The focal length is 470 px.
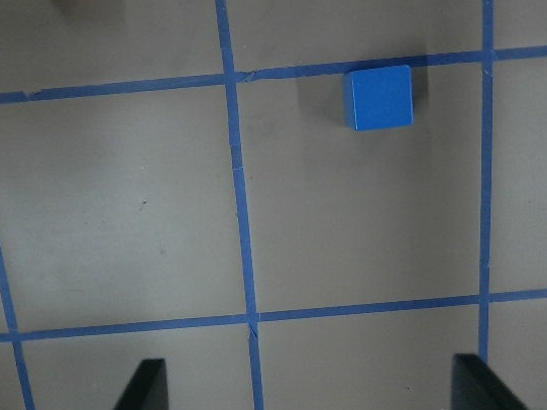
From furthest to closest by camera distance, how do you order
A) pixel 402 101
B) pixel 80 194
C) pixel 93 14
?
pixel 80 194
pixel 93 14
pixel 402 101

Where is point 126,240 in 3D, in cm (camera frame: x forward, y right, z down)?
(46.2, -14.4, 3.5)

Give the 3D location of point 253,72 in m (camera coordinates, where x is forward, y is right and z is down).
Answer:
(0.427, -0.018, -0.121)

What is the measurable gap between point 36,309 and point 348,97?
37.2 centimetres

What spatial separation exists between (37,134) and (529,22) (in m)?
0.462

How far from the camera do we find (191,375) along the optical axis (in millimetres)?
496

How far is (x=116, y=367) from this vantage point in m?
0.493

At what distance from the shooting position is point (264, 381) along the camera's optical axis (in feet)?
1.636

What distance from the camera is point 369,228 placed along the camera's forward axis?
0.462 meters

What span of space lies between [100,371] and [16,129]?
0.846 ft

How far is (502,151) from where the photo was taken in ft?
1.465

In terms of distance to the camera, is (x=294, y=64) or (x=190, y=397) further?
(x=190, y=397)

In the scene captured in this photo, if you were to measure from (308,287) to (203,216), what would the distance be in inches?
5.00

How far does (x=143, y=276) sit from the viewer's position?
0.470 metres

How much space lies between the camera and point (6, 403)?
50.1cm

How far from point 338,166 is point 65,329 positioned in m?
0.323

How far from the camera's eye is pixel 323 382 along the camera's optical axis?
50.0 cm

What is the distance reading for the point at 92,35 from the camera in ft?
1.373

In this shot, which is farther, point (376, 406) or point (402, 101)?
point (376, 406)

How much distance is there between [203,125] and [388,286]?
0.794ft

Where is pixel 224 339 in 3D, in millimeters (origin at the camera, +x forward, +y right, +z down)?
(487, -51, 139)

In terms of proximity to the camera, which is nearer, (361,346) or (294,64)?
(294,64)

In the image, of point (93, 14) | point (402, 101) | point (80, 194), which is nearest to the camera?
point (402, 101)
